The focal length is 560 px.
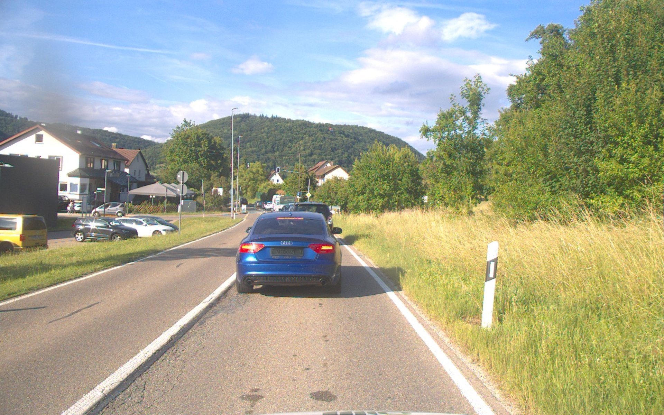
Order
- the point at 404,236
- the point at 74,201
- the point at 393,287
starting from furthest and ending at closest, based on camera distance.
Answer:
the point at 74,201
the point at 404,236
the point at 393,287

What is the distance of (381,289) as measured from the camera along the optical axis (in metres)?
10.2

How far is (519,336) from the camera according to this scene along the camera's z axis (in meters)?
5.92

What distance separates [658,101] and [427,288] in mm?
8241

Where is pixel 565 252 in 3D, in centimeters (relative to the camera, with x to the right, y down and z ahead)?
(402, 81, 985)

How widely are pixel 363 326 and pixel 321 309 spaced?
131 centimetres

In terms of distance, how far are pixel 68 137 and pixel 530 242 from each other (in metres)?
76.9

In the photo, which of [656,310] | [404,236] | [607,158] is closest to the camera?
[656,310]

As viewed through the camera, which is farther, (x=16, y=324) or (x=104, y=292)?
(x=104, y=292)

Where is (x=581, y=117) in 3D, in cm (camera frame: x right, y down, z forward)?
(616, -207, 1407)

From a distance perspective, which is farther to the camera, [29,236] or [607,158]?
[29,236]

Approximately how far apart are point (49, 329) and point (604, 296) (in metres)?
6.90

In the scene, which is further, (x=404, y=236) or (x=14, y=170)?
(x=14, y=170)

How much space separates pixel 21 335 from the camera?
21.1ft

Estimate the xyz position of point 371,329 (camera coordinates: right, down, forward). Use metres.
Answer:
(0.43, 1.50, 7.01)

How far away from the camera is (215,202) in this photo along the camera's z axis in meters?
78.7

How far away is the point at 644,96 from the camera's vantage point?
40.5 ft

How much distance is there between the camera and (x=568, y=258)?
9402mm

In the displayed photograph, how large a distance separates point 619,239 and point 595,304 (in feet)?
5.32

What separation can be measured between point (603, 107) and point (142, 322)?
1067 centimetres

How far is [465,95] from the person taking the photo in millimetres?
26053

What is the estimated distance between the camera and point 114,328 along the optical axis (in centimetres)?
689

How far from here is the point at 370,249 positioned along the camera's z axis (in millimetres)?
18541
